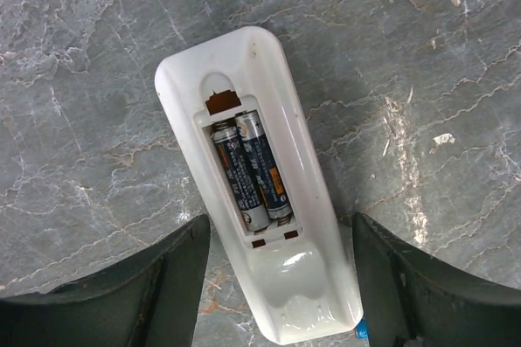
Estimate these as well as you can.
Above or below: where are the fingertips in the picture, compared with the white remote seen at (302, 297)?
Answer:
above
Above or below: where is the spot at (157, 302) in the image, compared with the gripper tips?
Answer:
below
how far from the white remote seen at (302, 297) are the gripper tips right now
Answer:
3.2 cm
